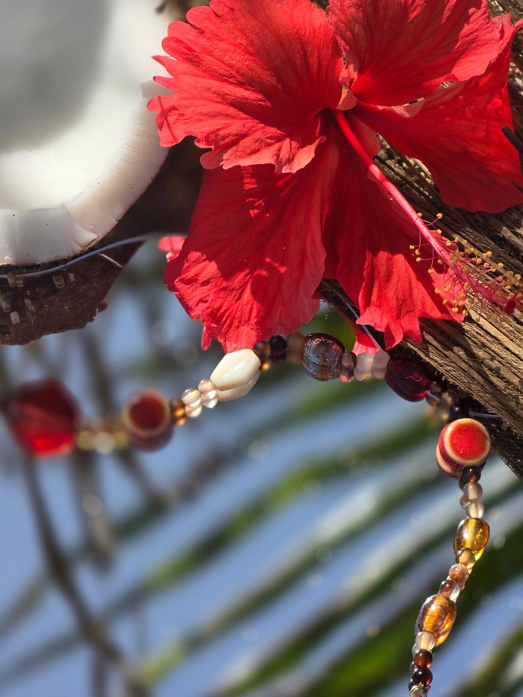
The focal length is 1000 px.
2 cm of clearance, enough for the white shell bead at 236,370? yep
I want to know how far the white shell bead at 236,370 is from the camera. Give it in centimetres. 20.3 cm
